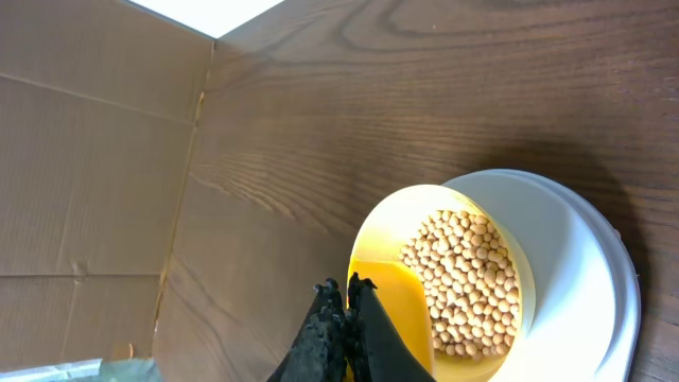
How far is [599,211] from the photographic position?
0.678 feet

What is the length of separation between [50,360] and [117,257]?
245 mm

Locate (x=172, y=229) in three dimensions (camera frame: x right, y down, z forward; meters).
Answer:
(-0.400, 0.099, 0.839)

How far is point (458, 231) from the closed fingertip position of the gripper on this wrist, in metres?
0.149

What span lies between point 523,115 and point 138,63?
792mm

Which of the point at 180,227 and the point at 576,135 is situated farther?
the point at 180,227

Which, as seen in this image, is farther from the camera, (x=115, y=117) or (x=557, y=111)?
(x=115, y=117)

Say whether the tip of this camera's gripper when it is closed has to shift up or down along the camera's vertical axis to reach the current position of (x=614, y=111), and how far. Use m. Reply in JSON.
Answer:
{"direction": "up", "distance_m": 0.082}

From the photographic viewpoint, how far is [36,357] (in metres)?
0.718

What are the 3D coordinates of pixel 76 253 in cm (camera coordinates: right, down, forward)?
(-55.6, 13.7, 73.1)

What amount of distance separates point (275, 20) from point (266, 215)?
0.346 metres

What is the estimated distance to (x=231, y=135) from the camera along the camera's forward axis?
0.663 metres

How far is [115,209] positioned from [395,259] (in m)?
0.736

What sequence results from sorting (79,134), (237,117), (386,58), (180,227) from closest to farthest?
(386,58)
(237,117)
(79,134)
(180,227)

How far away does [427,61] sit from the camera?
0.327m

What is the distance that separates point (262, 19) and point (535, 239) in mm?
618

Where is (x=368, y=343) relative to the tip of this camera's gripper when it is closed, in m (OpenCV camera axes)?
(0.006, -0.005, -0.029)

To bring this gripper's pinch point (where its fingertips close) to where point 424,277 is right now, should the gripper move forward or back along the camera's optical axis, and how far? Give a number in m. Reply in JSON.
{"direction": "forward", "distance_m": 0.139}

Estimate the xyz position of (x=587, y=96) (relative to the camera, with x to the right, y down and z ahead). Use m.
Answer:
(0.163, -0.061, 0.221)

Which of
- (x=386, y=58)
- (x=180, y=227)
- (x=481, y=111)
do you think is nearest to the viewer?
(x=481, y=111)

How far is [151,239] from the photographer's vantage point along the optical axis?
814 millimetres

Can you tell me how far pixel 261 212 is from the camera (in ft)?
1.727

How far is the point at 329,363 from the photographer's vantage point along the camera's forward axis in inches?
2.46

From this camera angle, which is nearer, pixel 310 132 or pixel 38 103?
pixel 310 132

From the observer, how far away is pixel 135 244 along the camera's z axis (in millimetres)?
795

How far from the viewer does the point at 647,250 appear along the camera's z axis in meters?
0.188

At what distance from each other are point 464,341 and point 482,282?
0.129 ft
